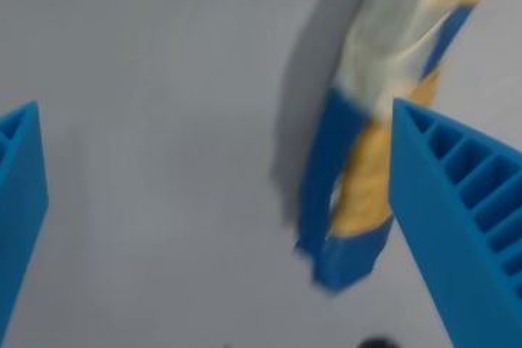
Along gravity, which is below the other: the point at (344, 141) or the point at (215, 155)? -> the point at (215, 155)
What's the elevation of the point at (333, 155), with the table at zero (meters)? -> ~0.031 metres
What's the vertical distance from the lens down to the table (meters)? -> ~0.261 metres
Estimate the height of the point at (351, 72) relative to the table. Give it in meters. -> ~0.024 metres
